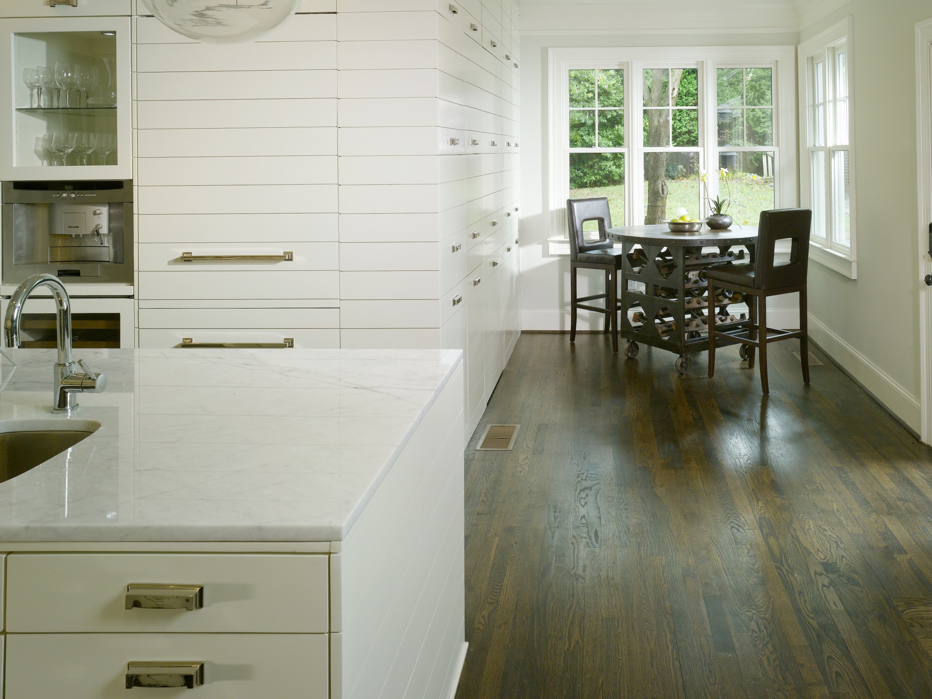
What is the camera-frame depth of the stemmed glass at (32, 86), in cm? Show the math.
Edges: (30, 67), (30, 108)
Real size across the view ~ 17.0 cm
Size in pixels = 108 - 67 = 41 px
Focal length ~ 890 px
Depth = focal length * real size / size in pixels = 890 * 17.0 / 41 = 369.0 cm
